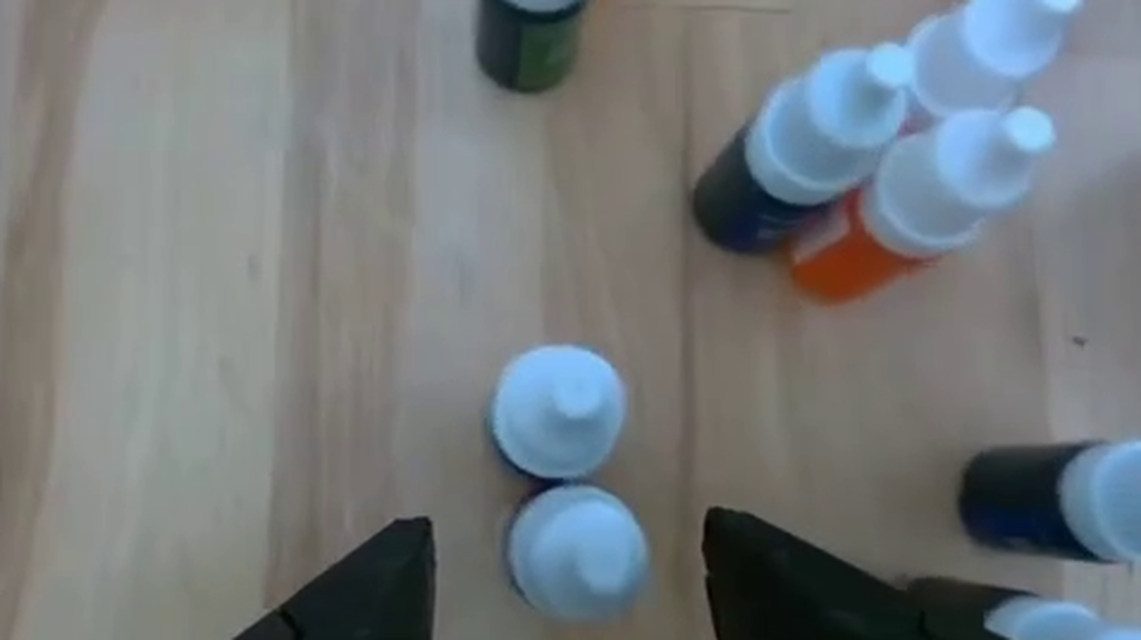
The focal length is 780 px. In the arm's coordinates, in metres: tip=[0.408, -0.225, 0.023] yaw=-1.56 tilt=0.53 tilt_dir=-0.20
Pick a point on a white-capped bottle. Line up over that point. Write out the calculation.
White-capped bottle: at (803, 154)
Where the gripper would land: (564, 534)
Error right in the picture ≈ 0.032 m
Error up in the picture ≈ 0.052 m
Picture right, in the arm's axes = (cos(yaw), sin(yaw)) = (cos(-1.56), sin(-1.56)) = (0.011, -1.000)
Picture up, in the arm's axes = (-sin(yaw), cos(yaw)) = (1.000, 0.011)
Move = error right * picture right + error up * picture up = 0.032 * (0.011, -1.000) + 0.052 * (1.000, 0.011) = (0.052, -0.031) m
New position = tip + move = (0.408, -0.225) + (0.052, -0.031) = (0.460, -0.256) m
Length of the move = sqrt(0.052^2 + (-0.031)^2) = 0.061 m
Lined up already (within 0.02 m)? 0.061 >= 0.02, so no
